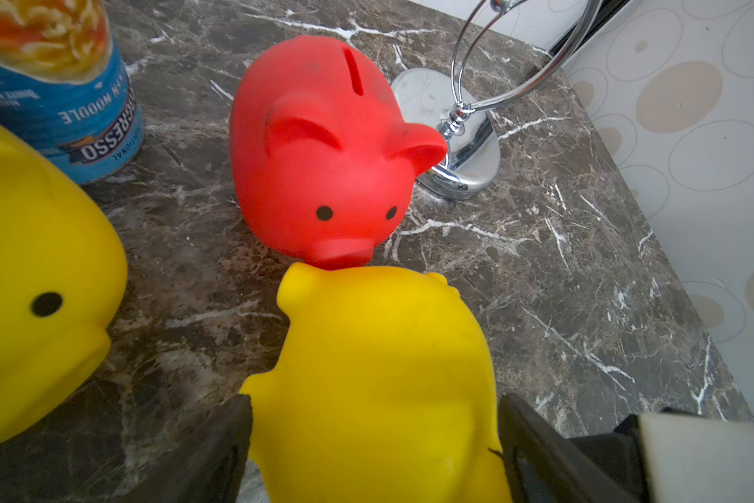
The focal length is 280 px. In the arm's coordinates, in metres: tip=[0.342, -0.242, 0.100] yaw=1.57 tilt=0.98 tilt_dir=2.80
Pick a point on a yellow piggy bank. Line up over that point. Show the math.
Yellow piggy bank: at (374, 400)
Going straight down, the gripper lands at: (372, 410)
Offset right in the image: about -0.003 m
Offset up in the image: about 0.002 m
Image right, in the arm's axes = (cos(yaw), sin(yaw)) = (cos(1.57), sin(1.57)) = (0.001, 1.000)
Image up, in the arm's axes = (-sin(yaw), cos(yaw)) = (-1.000, 0.001)
Move = offset right * image right + offset up * image up = -0.003 * (0.001, 1.000) + 0.002 * (-1.000, 0.001) = (-0.002, -0.003) m
Target = tip + move = (0.342, -0.242) + (-0.002, -0.003) = (0.340, -0.245) m
Length of the move = sqrt((-0.002)^2 + (-0.003)^2) = 0.004 m
Lined up before moving (within 0.02 m)? 0.004 < 0.02, so yes
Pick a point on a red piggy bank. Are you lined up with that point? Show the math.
Red piggy bank: at (330, 158)
Going straight down, the gripper lands at: (372, 410)
Offset right in the image: about -0.022 m
Offset up in the image: about 0.089 m
Image right, in the arm's axes = (cos(yaw), sin(yaw)) = (cos(1.57), sin(1.57)) = (0.001, 1.000)
Image up, in the arm's axes = (-sin(yaw), cos(yaw)) = (-1.000, 0.001)
Move = offset right * image right + offset up * image up = -0.022 * (0.001, 1.000) + 0.089 * (-1.000, 0.001) = (-0.089, -0.022) m
Target = tip + move = (0.342, -0.242) + (-0.089, -0.022) = (0.253, -0.264) m
Length of the move = sqrt((-0.089)^2 + (-0.022)^2) = 0.092 m
Lined up (within 0.02 m)? 0.092 >= 0.02, so no
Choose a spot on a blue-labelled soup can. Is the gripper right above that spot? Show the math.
Blue-labelled soup can: at (53, 89)
Going straight down, the gripper lands at: (372, 410)
Offset right in the image: about -0.130 m
Offset up in the image: about 0.110 m
Image right, in the arm's axes = (cos(yaw), sin(yaw)) = (cos(1.57), sin(1.57)) = (0.001, 1.000)
Image up, in the arm's axes = (-sin(yaw), cos(yaw)) = (-1.000, 0.001)
Move = offset right * image right + offset up * image up = -0.130 * (0.001, 1.000) + 0.110 * (-1.000, 0.001) = (-0.110, -0.130) m
Target = tip + move = (0.342, -0.242) + (-0.110, -0.130) = (0.232, -0.372) m
Length of the move = sqrt((-0.110)^2 + (-0.130)^2) = 0.170 m
Lined up (within 0.02 m)? 0.170 >= 0.02, so no
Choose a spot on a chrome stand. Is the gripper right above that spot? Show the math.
Chrome stand: at (436, 103)
Going straight down, the gripper lands at: (372, 410)
Offset right in the image: about 0.105 m
Offset up in the image: about 0.260 m
Image right, in the arm's axes = (cos(yaw), sin(yaw)) = (cos(1.57), sin(1.57)) = (0.001, 1.000)
Image up, in the arm's axes = (-sin(yaw), cos(yaw)) = (-1.000, 0.001)
Move = offset right * image right + offset up * image up = 0.105 * (0.001, 1.000) + 0.260 * (-1.000, 0.001) = (-0.260, 0.105) m
Target = tip + move = (0.342, -0.242) + (-0.260, 0.105) = (0.082, -0.137) m
Length of the move = sqrt((-0.260)^2 + 0.105^2) = 0.280 m
Lined up (within 0.02 m)? 0.280 >= 0.02, so no
